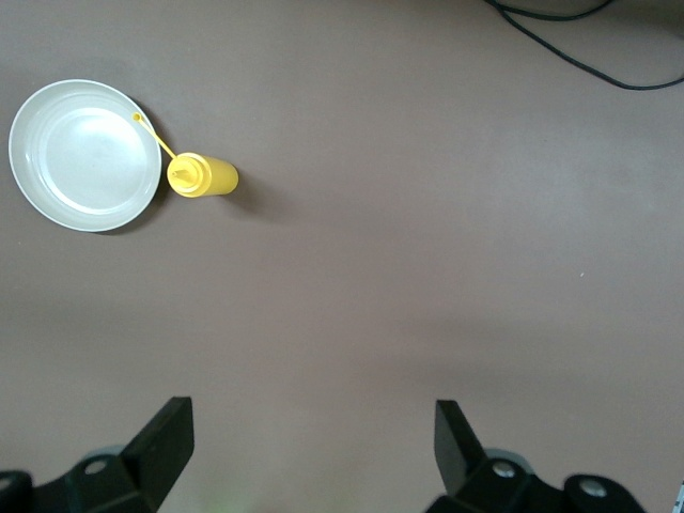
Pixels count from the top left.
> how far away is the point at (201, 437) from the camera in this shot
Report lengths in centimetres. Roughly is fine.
64 cm
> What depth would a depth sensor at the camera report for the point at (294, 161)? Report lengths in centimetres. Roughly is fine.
58 cm
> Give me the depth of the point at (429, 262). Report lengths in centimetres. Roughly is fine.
61 cm
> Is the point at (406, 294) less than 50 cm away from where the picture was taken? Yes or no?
no
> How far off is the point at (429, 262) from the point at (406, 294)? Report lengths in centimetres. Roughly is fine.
6 cm
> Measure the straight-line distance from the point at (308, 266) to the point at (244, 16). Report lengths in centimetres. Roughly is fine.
35 cm
